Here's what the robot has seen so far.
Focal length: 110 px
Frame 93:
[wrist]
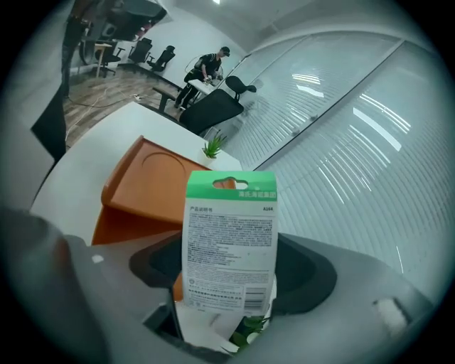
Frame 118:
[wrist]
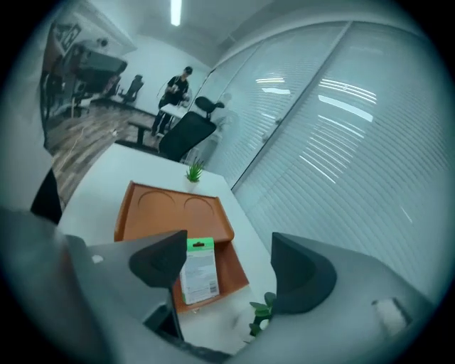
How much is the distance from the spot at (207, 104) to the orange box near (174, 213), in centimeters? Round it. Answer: ~100cm
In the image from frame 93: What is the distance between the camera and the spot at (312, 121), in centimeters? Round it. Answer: ~35cm
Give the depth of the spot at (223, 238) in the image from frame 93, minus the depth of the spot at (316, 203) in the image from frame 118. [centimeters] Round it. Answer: -22cm
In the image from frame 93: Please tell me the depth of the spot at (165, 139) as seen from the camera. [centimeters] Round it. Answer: ~35cm
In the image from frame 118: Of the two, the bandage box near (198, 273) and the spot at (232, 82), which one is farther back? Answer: The spot at (232, 82)
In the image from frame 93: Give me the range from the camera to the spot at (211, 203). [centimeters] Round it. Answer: ~7cm
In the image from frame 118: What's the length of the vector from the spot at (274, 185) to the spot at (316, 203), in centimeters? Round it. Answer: ~18cm
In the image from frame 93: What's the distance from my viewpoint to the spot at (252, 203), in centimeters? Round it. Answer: ~7cm
